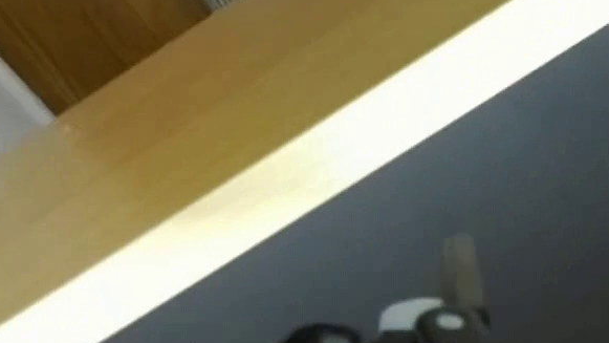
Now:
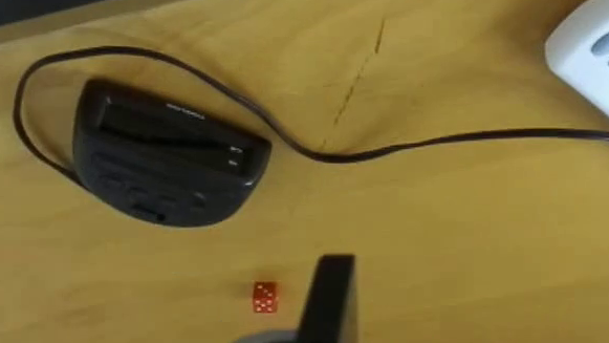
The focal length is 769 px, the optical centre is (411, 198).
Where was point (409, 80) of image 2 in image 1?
out of view
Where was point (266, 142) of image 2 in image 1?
out of view
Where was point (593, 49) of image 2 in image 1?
out of view
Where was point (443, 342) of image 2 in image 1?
out of view
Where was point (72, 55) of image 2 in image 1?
out of view
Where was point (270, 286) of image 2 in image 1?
out of view
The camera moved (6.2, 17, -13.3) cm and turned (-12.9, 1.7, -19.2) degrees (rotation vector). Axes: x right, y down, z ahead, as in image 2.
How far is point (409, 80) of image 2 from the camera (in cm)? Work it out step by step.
Same point in image 1: out of view, so can't triangulate
Depth ≈ 41.1 cm
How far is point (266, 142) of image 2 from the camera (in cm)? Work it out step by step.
Same point in image 1: out of view, so can't triangulate
Depth ≈ 42.8 cm
